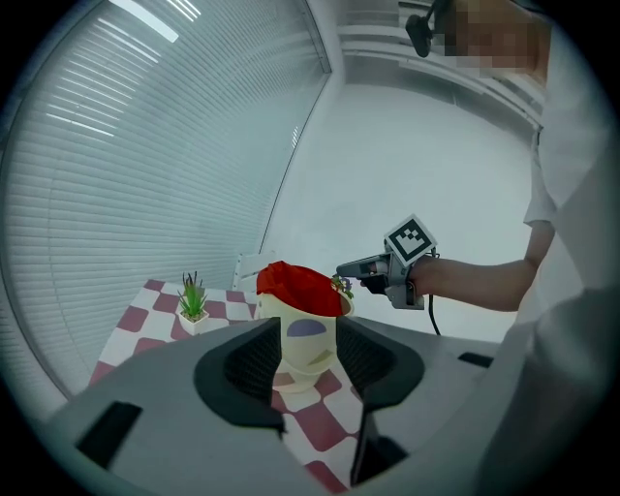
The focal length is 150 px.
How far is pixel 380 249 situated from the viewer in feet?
2.919

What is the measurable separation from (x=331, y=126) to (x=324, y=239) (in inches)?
37.04

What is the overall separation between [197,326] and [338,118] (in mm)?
1515

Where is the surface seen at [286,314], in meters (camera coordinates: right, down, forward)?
(-0.034, 0.091, 0.187)

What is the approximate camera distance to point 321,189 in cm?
100.6

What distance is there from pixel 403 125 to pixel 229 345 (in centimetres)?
146.9

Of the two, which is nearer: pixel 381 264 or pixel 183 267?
pixel 381 264

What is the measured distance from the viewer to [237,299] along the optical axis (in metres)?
0.444

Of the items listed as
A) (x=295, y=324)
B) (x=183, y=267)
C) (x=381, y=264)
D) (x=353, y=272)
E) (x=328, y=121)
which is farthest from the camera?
(x=328, y=121)

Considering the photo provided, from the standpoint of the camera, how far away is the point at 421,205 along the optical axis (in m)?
0.803

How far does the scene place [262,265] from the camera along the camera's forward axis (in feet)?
2.773

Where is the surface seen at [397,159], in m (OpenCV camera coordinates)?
(0.606, -0.622, 0.849)

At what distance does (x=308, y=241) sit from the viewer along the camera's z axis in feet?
3.390

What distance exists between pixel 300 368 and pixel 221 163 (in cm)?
67.1

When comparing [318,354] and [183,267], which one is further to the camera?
[183,267]

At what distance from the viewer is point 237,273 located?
63.3cm

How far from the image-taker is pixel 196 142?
1.130 feet

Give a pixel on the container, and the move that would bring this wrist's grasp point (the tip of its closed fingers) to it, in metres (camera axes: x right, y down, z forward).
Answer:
(308, 329), offset (-0.012, 0.060, 0.075)
